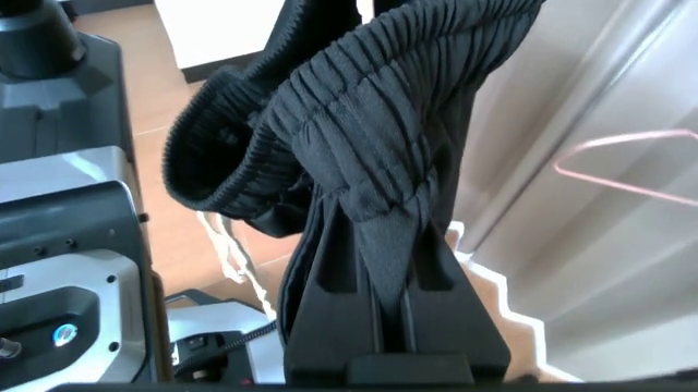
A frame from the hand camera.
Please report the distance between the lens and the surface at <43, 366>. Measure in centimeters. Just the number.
28.1
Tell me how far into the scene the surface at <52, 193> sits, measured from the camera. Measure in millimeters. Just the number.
347
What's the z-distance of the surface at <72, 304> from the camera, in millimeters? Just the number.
310
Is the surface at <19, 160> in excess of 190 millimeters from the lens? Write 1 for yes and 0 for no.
1
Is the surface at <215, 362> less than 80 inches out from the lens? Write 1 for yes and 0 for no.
1
